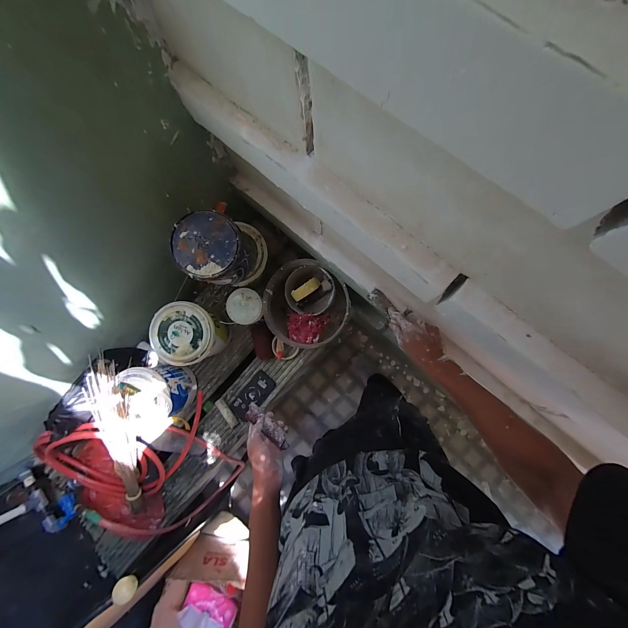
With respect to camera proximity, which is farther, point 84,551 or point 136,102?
point 84,551

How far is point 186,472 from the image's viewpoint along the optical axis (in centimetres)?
91.5

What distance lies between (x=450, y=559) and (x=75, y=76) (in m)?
0.706

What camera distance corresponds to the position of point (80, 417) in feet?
2.477

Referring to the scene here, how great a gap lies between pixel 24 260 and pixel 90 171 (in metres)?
0.198

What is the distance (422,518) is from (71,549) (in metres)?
1.163

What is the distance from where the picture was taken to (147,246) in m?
0.672

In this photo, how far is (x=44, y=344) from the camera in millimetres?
639

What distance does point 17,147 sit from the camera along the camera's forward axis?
382mm

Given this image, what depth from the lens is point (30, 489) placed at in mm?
807

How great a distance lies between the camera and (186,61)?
0.446m

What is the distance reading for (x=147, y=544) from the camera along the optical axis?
35.08 inches

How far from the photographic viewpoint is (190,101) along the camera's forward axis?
47.8 centimetres

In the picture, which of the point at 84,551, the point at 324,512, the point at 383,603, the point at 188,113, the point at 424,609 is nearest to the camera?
the point at 424,609

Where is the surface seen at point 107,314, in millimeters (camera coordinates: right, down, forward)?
(-554, 2, 729)

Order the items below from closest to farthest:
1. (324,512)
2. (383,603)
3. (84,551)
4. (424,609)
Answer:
1. (424,609)
2. (383,603)
3. (324,512)
4. (84,551)

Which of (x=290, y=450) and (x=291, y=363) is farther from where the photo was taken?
(x=290, y=450)

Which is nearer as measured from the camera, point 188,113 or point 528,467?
point 528,467

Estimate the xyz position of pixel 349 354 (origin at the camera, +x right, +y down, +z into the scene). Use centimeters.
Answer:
(18.7, 21.6, 144.1)

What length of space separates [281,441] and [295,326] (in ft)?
1.111

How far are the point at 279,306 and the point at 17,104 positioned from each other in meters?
0.643

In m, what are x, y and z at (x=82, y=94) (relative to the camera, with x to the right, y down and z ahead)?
(-0.337, -0.319, 0.395)

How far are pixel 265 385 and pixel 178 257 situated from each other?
1.651 feet
